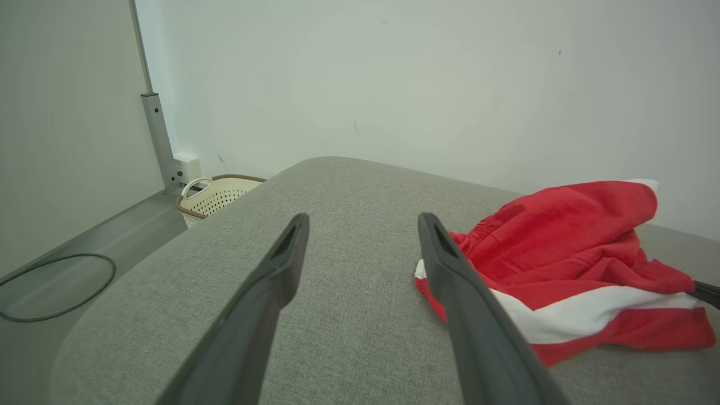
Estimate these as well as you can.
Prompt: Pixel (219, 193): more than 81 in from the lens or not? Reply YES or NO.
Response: NO.

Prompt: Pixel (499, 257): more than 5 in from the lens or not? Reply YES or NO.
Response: YES.

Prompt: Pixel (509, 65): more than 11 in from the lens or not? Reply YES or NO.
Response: YES.

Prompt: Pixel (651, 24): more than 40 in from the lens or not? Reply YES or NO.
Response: NO.

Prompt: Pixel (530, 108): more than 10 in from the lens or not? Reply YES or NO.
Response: YES.

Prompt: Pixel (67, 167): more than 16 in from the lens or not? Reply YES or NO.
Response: YES.

